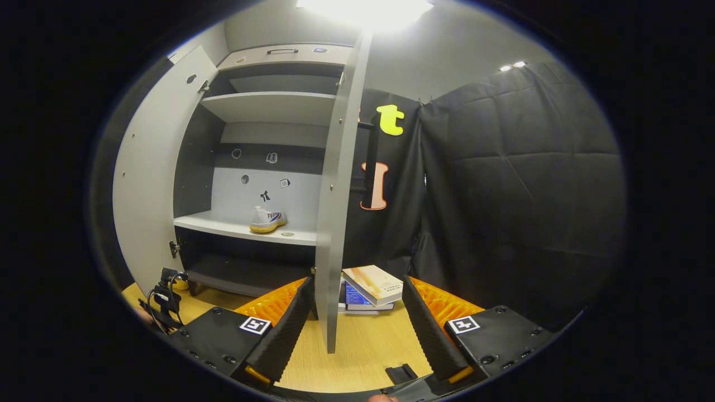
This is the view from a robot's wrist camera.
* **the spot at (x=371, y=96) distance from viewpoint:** 1044 millimetres
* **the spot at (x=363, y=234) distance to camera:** 1092 millimetres
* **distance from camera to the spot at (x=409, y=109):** 1131 millimetres
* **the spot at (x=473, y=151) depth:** 721 millimetres
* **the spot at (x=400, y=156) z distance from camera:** 1132 millimetres
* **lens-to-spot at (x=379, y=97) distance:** 1064 millimetres
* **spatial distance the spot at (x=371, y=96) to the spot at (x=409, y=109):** 307 millimetres
